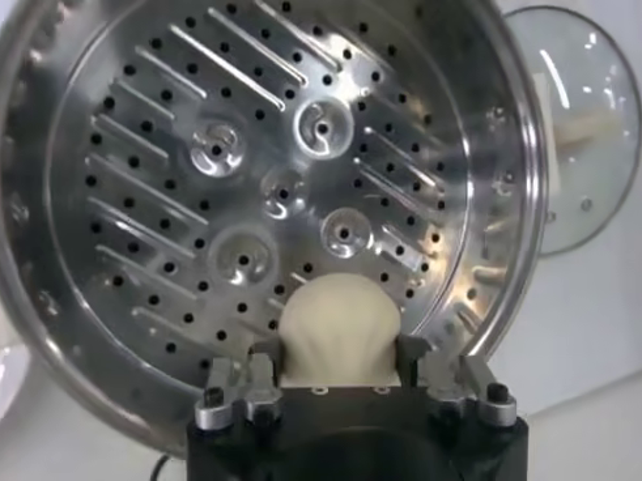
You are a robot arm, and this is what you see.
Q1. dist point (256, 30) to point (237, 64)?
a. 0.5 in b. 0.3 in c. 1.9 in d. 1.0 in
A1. d.

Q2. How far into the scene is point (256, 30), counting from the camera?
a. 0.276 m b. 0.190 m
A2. a.

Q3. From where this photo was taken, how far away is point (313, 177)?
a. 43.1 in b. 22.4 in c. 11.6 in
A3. c.

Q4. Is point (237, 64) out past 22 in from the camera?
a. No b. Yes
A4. a.

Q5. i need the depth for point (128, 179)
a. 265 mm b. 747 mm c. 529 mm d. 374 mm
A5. a.

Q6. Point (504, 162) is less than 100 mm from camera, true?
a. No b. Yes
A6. a.

